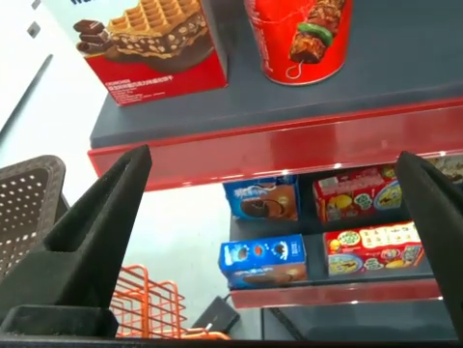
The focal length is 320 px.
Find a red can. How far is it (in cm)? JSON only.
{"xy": [300, 27], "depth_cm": 20.3}
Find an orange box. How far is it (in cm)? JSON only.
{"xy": [381, 246], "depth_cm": 48.0}
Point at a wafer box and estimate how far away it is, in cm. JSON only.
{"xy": [146, 42], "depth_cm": 22.1}
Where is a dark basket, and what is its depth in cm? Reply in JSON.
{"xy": [2, 207], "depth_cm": 36.9}
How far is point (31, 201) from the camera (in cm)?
36.3
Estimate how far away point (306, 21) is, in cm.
20.1
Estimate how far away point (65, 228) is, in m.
0.084
